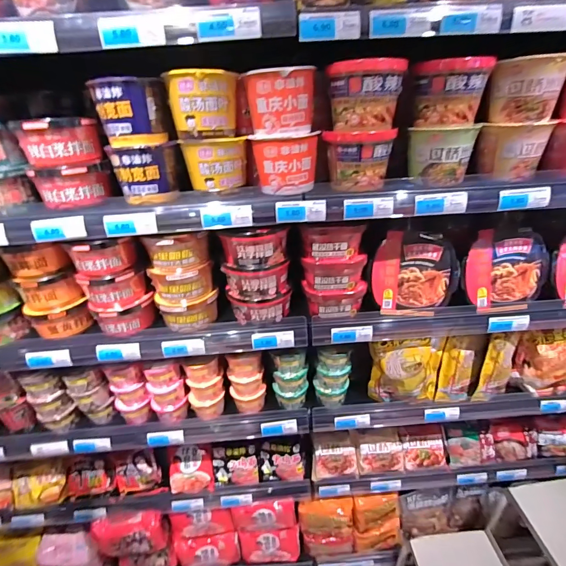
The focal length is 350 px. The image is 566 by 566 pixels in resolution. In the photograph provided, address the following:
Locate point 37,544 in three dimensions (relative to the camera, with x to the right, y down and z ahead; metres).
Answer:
(-0.855, 0.911, 1.224)

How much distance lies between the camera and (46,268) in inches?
30.16

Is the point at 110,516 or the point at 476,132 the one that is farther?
the point at 110,516

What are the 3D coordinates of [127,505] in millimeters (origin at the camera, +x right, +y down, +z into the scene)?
(-501, 717, 1128)

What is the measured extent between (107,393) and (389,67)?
3.341 feet

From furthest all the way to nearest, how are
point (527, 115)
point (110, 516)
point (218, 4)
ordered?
point (110, 516)
point (527, 115)
point (218, 4)

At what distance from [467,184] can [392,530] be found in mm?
1204

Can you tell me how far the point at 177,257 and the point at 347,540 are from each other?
3.829 feet

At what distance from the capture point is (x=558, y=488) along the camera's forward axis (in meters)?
1.048

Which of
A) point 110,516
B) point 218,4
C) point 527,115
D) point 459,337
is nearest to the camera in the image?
point 218,4

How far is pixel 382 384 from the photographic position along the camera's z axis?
956mm

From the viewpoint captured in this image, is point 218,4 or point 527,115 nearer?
point 218,4

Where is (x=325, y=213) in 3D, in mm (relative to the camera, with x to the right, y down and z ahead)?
(84, -136, 689)

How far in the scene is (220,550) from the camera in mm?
1211

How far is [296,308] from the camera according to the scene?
87.8 centimetres

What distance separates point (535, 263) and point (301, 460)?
858 millimetres

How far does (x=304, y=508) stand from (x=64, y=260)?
1.053 m

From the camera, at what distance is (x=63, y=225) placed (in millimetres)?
678

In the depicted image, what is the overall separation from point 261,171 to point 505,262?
0.604 metres

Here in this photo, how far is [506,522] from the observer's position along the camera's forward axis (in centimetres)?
131.5

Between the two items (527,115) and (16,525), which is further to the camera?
(16,525)

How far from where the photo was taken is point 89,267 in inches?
28.91

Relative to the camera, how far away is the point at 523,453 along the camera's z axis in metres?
1.155
